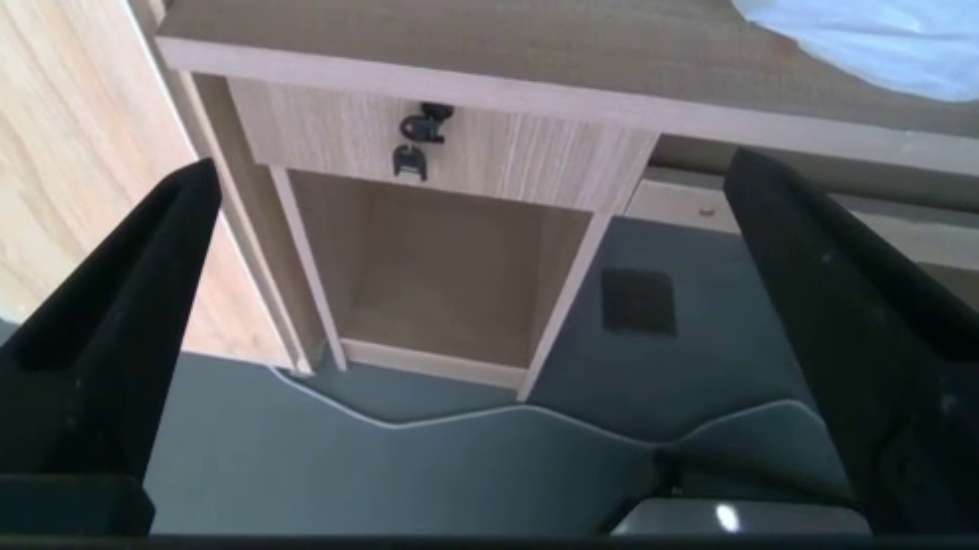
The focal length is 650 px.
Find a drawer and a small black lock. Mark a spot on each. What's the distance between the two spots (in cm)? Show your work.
Drawer: pixel (513, 155), depth ≈ 42.7 cm
Small black lock: pixel (406, 155), depth ≈ 41.3 cm
Difference in the image plane ≈ 7.0 cm
Depth difference = 42.7 − 41.3 = 1.4 cm
Total distance = √(difference in the image plane² + depth difference²) = √(7.0² + 1.4²) = 7.1 cm
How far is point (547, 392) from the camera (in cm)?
91.2
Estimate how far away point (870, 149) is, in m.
0.351
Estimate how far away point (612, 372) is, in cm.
92.7
